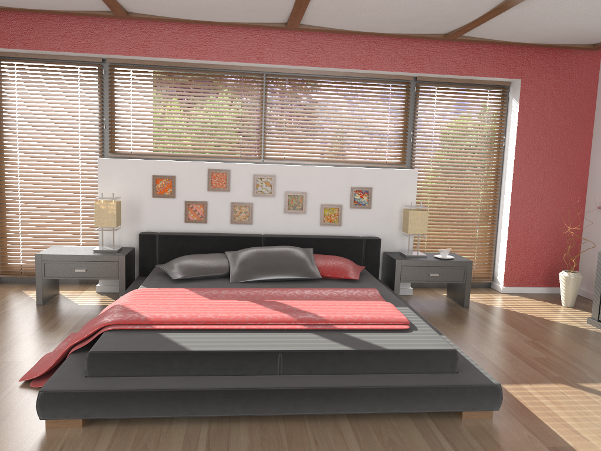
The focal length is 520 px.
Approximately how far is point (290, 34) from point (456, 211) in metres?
2.38

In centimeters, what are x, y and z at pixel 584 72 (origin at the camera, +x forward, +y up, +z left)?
(506, 149, -276)

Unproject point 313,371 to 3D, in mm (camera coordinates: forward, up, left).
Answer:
(2602, -729, -66)

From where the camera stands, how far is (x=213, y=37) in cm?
463

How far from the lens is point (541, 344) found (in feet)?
12.3

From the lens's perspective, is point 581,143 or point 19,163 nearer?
point 19,163

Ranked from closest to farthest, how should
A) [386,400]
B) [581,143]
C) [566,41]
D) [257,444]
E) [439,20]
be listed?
[257,444] < [386,400] < [439,20] < [566,41] < [581,143]

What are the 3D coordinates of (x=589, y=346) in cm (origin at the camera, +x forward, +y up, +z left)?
(373, -87, -207)

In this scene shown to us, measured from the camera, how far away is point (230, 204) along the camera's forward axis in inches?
186

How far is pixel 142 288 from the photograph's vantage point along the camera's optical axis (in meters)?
3.68

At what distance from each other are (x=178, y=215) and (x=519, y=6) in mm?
3181

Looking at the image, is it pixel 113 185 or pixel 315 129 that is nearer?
pixel 113 185

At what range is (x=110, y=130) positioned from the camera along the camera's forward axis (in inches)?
190

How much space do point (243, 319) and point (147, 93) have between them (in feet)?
9.13

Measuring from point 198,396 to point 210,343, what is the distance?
0.31m

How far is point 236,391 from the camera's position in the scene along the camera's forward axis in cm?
241

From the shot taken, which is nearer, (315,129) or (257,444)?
(257,444)

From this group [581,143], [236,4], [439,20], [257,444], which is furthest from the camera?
[581,143]

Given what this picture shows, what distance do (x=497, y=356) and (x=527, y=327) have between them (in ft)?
2.63

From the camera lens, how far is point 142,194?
464 cm

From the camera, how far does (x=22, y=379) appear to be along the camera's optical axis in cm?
279

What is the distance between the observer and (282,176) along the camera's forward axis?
4757 mm

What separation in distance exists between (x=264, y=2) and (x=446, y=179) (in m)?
2.57
